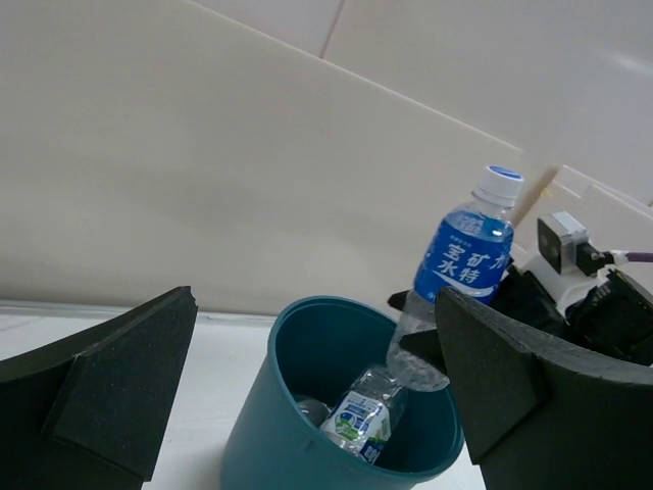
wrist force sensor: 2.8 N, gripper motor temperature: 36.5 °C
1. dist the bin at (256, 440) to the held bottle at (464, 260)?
290 mm
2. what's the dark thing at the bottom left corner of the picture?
it's a black finger of the gripper.
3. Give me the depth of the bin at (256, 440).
421 mm
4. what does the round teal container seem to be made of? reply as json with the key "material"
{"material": "plastic"}
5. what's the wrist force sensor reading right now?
the wrist force sensor reads 2.8 N.
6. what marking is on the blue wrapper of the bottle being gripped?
white chinese characters
